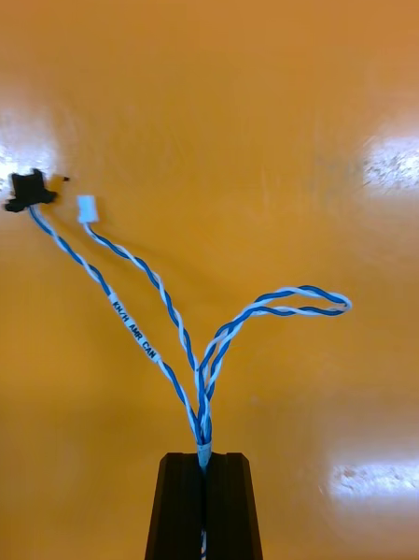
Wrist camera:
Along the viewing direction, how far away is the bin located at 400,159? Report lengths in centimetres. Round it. 12 centimetres
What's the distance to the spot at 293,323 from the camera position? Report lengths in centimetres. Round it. 13 centimetres
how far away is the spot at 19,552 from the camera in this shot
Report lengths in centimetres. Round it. 14 centimetres
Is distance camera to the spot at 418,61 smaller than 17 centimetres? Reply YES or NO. YES
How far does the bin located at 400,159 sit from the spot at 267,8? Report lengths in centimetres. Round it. 6 centimetres
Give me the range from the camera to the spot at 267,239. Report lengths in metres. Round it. 0.12 metres
